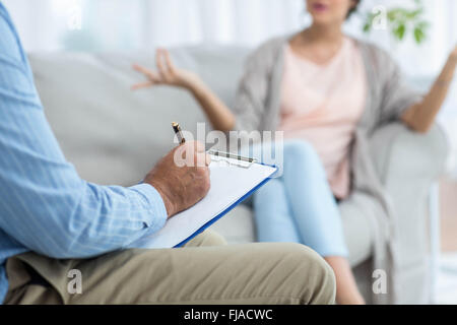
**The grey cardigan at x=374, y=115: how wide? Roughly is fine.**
0.6 m.

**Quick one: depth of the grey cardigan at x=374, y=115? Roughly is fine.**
2.8 m.

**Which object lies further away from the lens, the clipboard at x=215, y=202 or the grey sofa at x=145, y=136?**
The grey sofa.

